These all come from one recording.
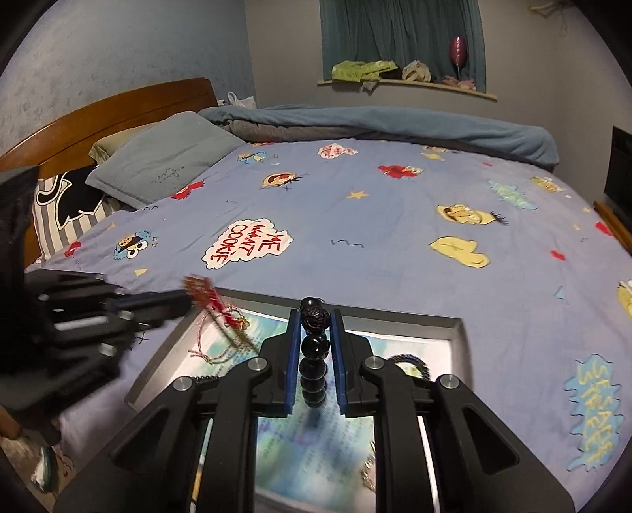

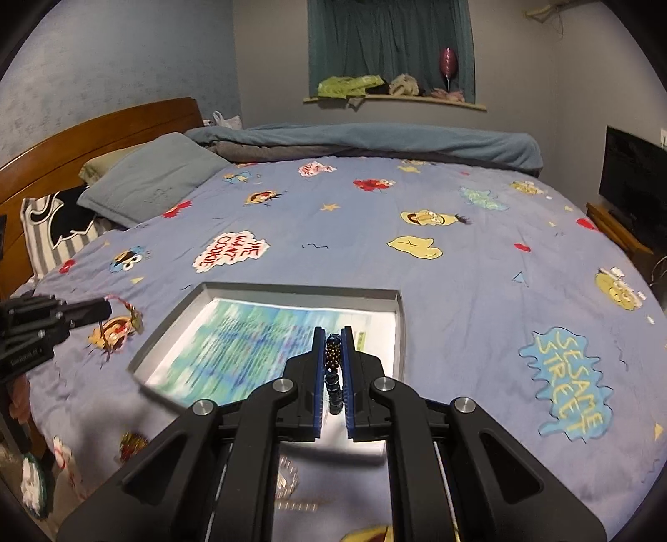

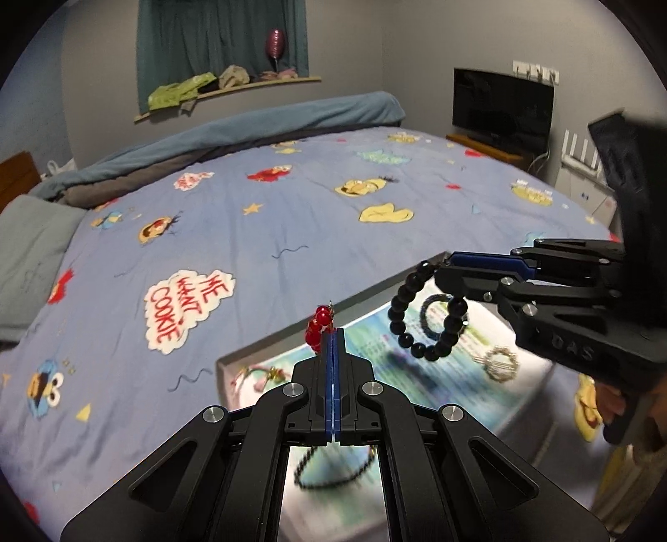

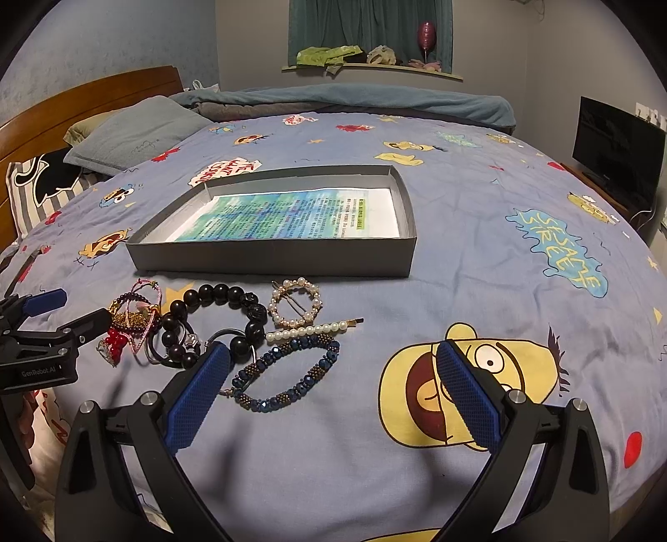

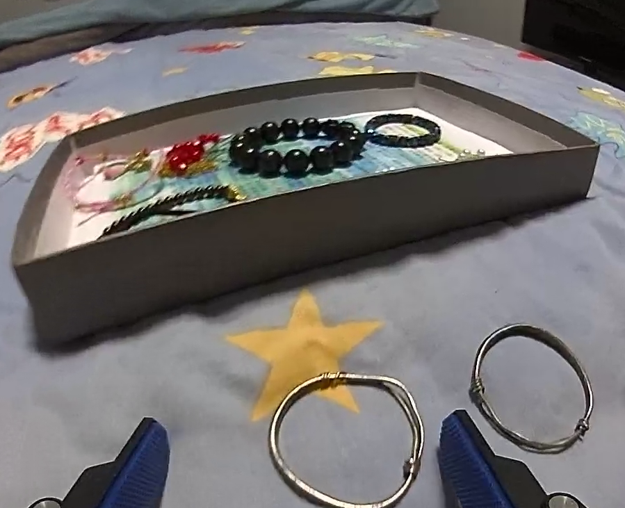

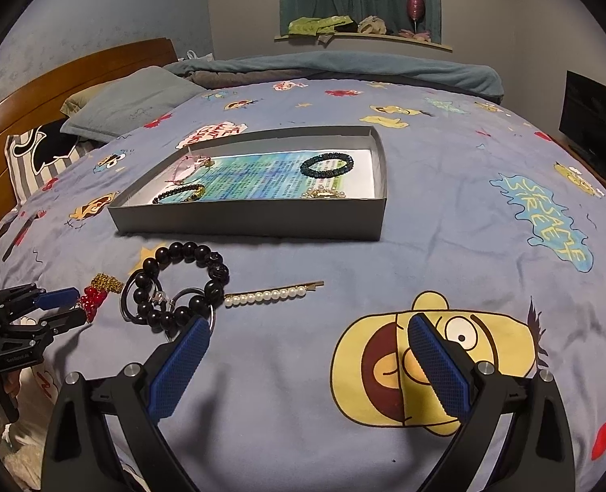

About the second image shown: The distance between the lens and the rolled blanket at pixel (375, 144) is 104.2 centimeters.
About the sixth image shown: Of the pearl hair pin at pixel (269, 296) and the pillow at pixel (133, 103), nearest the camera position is the pearl hair pin.
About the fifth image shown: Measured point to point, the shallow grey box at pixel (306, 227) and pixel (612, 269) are 15.1 centimeters apart.
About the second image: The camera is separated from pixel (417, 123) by 185.9 centimeters.
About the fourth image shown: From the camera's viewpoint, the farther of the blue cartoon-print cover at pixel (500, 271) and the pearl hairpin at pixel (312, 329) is the blue cartoon-print cover.
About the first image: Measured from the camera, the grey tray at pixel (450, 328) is 20.6 centimeters away.
